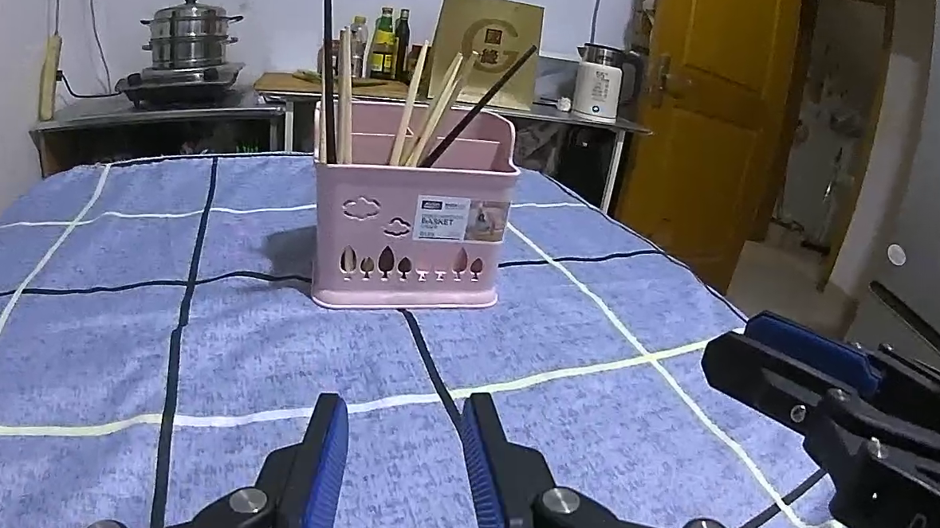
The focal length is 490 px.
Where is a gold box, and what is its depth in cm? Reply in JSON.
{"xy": [496, 27], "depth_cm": 117.4}
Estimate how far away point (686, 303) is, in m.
0.414
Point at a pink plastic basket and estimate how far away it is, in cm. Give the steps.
Position in the image: (403, 236)
Endpoints: (317, 203), (508, 210)
Apparent span = sqrt((508 - 317)^2 + (210 - 203)^2) = 191 px
Actual span: about 13.7 cm
Depth = focal length * actual span / apparent span = 490 * 13.7 / 191 = 35.1 cm
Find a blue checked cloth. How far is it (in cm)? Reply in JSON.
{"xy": [13, 419], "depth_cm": 21.3}
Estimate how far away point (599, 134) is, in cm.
155.8
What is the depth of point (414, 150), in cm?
35.8
